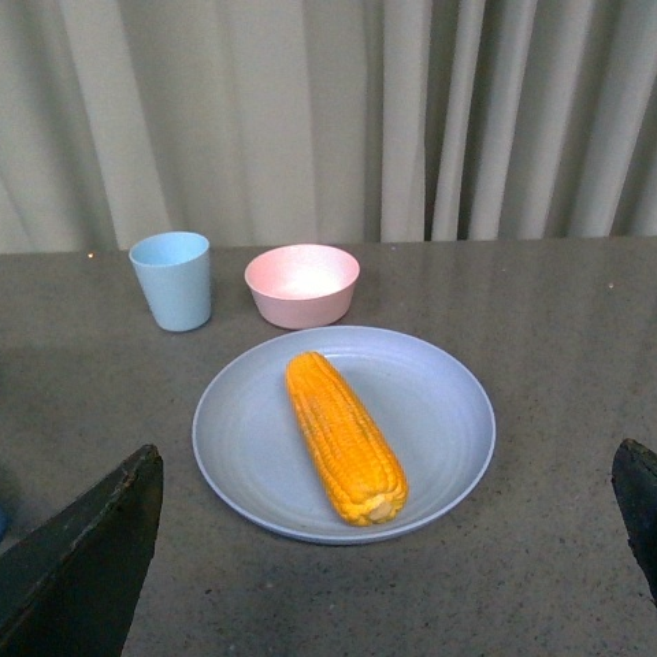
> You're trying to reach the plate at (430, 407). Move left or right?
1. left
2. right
2
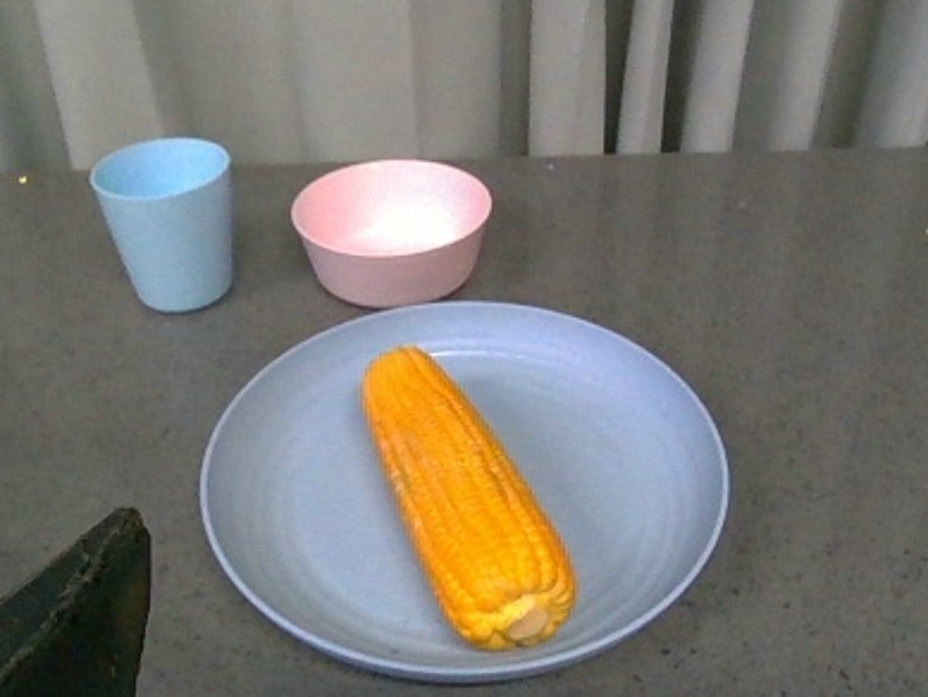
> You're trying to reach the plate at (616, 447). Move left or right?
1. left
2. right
2
